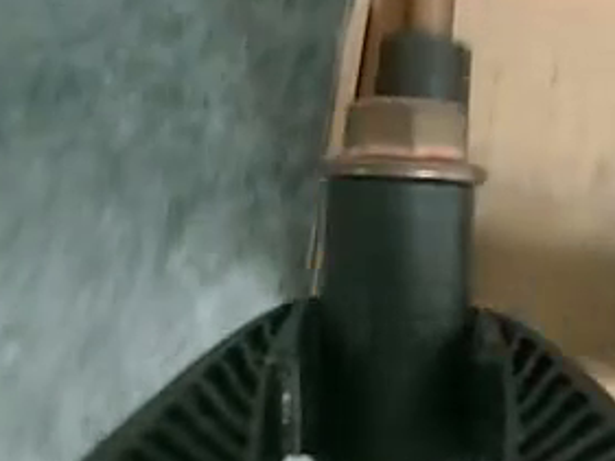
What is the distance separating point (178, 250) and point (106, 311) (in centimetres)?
1.9

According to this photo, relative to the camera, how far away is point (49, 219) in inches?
8.54

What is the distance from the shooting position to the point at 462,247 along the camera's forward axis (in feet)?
0.411

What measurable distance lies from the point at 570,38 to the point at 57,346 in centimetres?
12.8

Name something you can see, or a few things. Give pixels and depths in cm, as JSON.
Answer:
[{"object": "sleeve", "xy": [384, 302], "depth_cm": 12.1}]

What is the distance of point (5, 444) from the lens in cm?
21.4

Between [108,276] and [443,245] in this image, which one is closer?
[443,245]

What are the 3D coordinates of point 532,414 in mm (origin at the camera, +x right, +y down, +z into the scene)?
(25, 20, 108)

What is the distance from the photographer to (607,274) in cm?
21.1

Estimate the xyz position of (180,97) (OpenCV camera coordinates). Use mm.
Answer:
(-27, -29, 218)

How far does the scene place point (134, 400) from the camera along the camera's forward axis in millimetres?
213

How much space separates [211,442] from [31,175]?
129 millimetres

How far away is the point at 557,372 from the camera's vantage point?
4.39 inches

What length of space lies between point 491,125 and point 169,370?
3.37 inches

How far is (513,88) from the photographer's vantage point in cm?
21.4

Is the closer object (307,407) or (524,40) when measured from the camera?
(307,407)

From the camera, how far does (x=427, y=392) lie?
0.120m
